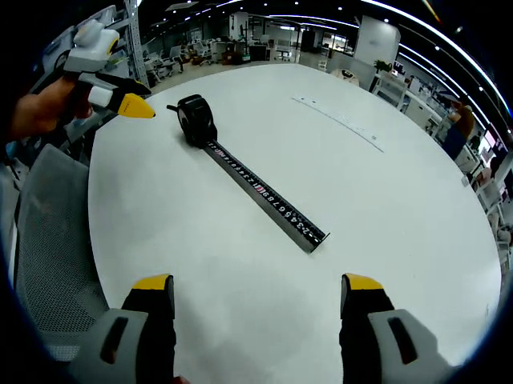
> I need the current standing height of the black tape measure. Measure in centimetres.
It stands 7.9 centimeters high.
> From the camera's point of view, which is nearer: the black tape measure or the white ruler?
It's the black tape measure.
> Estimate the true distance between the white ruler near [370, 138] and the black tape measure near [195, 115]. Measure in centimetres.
About 40.3 centimeters apart.
